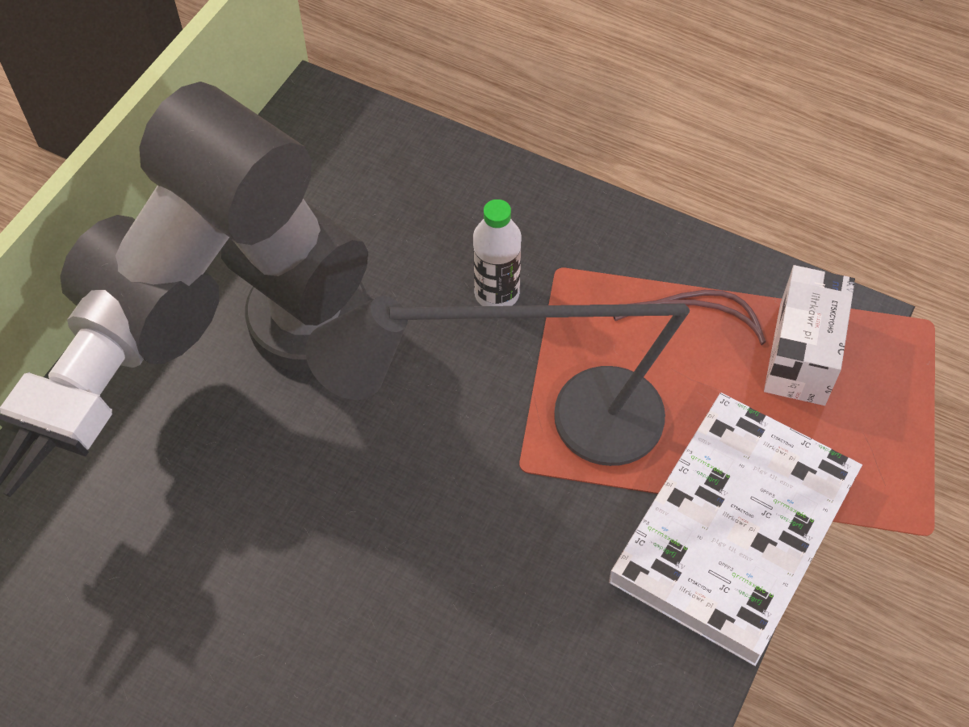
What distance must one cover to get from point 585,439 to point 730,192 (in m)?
1.274

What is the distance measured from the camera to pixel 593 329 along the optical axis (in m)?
1.538

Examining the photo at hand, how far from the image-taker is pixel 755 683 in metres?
2.073

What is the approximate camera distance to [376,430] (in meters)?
1.473

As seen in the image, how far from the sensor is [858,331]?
1.534 meters

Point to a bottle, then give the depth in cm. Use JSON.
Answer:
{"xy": [497, 256], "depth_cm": 146.2}

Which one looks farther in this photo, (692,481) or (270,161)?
(692,481)

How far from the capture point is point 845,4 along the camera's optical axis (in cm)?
285.1

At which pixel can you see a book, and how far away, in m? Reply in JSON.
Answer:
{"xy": [735, 527], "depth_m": 1.369}

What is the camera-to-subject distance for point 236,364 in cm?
151.9

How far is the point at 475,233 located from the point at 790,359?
0.376 m

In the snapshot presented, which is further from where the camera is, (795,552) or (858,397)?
(858,397)

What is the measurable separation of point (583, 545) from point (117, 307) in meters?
0.543

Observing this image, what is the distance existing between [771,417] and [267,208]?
2.033 feet

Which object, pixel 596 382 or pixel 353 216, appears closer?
pixel 596 382

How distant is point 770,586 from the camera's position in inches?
52.57

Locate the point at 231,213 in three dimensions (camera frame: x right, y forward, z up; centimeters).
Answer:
(-22.9, 118.2, 13.6)

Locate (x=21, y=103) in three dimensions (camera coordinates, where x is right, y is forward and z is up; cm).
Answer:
(-90.1, 253.8, 50.5)

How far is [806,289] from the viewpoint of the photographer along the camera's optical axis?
1.467 metres
